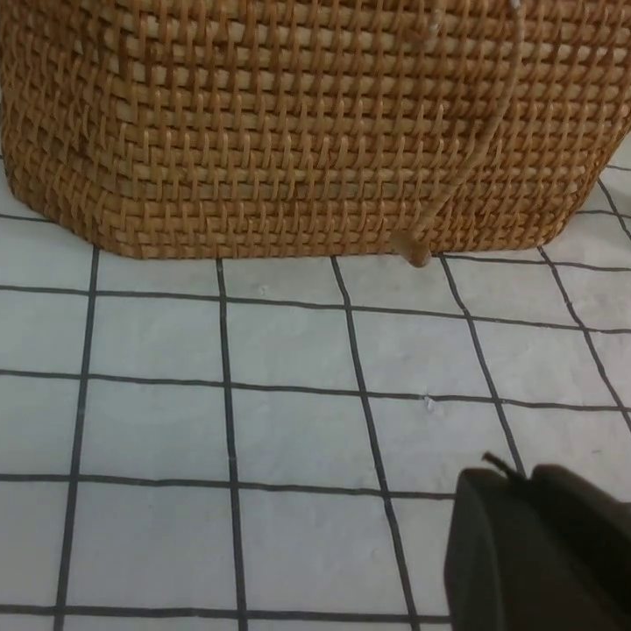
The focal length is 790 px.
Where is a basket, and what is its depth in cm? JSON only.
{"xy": [310, 123], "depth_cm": 27.8}
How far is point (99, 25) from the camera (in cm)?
24.8
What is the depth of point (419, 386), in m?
0.285
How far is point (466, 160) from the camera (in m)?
0.299
